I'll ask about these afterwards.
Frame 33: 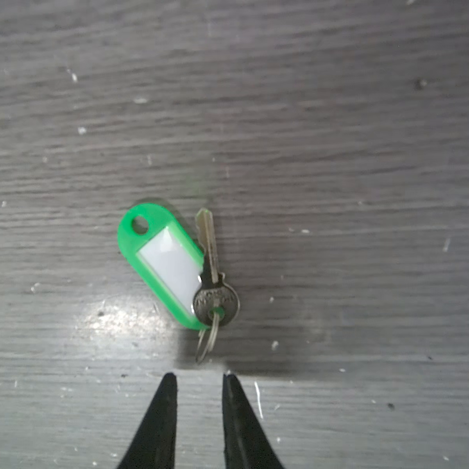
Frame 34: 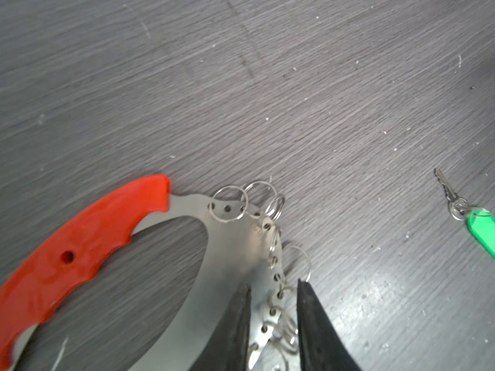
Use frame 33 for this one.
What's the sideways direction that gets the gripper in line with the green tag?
left

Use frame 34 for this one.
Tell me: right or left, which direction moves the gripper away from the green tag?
left

